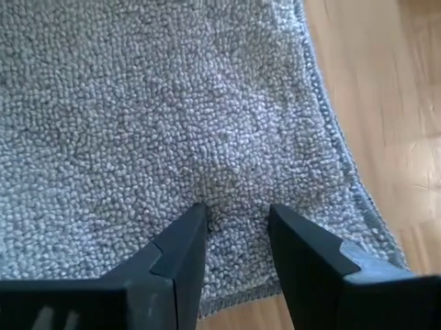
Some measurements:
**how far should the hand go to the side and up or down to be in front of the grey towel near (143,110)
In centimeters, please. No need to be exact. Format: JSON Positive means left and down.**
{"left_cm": 3, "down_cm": -4}

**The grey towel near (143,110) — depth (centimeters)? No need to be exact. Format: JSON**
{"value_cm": 11}

